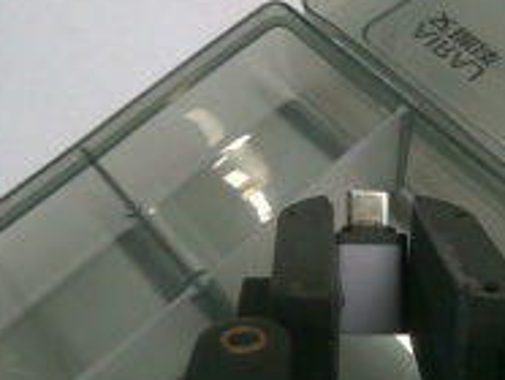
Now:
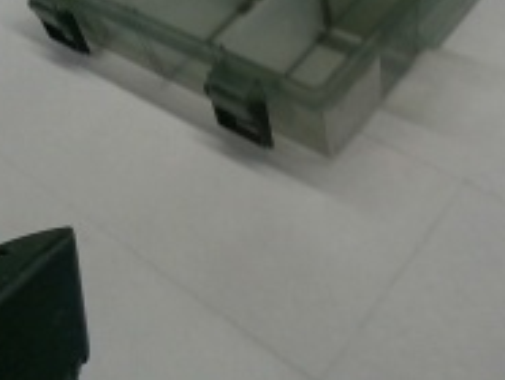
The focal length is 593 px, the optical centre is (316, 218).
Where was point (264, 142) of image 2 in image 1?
out of view
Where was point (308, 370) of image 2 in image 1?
out of view
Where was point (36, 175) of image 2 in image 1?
out of view
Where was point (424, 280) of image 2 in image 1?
out of view
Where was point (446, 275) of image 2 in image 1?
out of view
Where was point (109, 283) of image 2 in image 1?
out of view
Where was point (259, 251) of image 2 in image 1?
out of view
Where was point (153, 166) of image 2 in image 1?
out of view
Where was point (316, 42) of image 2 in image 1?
out of view
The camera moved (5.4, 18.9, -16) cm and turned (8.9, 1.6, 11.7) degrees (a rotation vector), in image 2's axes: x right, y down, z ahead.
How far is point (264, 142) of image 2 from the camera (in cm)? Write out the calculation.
In image 1: out of view, so can't triangulate
Depth ≈ 23.4 cm
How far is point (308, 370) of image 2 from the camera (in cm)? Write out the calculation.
In image 1: out of view, so can't triangulate
Depth ≈ 19.4 cm
